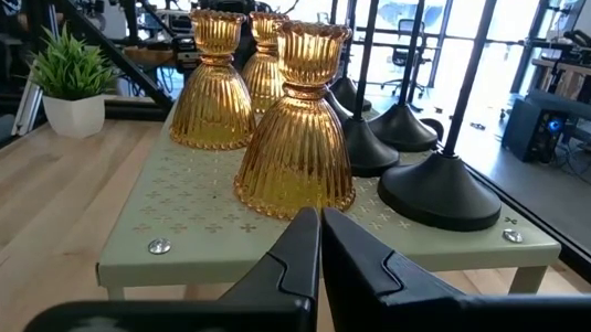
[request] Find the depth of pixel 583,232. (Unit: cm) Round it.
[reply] 229
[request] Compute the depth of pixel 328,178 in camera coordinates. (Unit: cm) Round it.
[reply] 19
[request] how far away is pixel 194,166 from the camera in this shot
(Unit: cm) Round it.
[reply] 23
